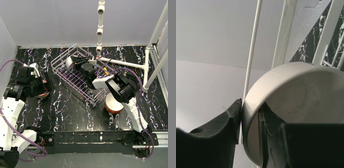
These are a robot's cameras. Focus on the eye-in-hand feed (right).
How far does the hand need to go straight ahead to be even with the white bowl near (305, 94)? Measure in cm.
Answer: 1.6
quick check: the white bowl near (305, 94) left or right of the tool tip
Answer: right
